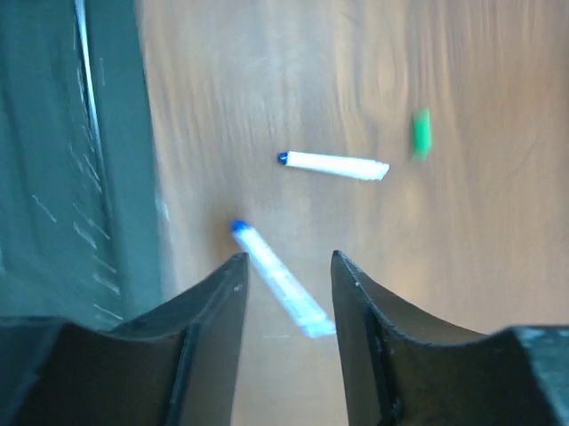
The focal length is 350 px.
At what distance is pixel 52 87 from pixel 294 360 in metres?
0.246

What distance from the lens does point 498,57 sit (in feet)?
0.953

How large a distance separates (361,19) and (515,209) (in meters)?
0.206

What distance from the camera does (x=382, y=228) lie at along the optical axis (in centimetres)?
27.3

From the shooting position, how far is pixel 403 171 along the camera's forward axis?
0.902ft

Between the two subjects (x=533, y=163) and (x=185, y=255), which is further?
(x=533, y=163)

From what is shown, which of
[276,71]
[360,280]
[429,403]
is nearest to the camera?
[429,403]

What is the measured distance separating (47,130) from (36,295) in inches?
4.06

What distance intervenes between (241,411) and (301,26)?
284mm

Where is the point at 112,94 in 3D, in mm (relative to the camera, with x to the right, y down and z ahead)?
(-116, -81, 225)

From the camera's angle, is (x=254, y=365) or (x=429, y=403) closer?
(x=429, y=403)

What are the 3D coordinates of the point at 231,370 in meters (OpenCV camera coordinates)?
(-0.020, 0.050, 0.114)

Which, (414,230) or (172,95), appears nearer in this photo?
(172,95)

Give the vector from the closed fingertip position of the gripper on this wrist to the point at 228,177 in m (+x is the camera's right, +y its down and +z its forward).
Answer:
(-0.043, -0.047, 0.094)

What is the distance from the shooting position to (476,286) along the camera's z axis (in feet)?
0.976

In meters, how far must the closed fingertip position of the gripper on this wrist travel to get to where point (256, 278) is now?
0.108

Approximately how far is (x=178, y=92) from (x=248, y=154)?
6.2 centimetres

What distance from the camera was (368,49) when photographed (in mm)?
263

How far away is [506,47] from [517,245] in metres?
0.170

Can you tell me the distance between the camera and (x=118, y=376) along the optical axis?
4.8 cm

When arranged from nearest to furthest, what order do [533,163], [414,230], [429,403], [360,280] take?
[429,403] → [360,280] → [414,230] → [533,163]

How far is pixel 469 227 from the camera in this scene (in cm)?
29.3

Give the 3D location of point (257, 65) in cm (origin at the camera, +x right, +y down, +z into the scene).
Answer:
(-2.4, -10.8, 24.4)

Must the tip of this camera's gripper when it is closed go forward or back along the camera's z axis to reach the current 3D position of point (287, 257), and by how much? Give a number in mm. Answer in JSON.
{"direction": "forward", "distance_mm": 107}

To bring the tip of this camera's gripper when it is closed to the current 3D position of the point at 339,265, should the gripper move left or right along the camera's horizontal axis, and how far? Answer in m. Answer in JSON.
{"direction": "right", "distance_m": 0.019}

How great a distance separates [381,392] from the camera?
68mm

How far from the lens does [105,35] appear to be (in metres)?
0.222
